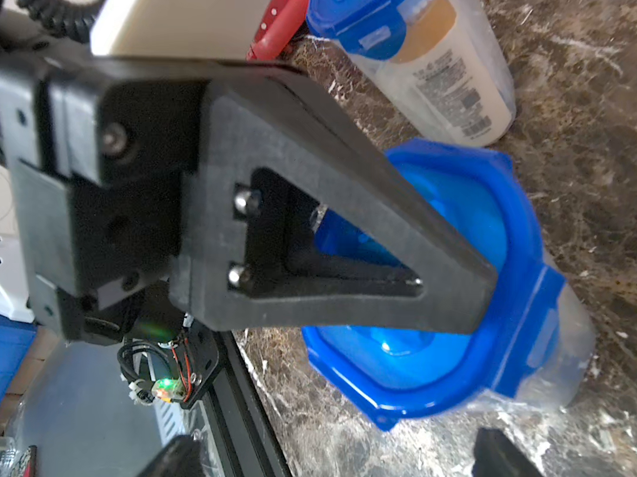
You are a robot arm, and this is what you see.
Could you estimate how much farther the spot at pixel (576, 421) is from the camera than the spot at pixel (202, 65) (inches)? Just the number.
3.8
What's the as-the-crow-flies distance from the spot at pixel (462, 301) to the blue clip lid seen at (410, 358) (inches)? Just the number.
1.2
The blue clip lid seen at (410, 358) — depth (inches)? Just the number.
4.6
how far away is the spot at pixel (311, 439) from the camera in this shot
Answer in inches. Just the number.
12.1
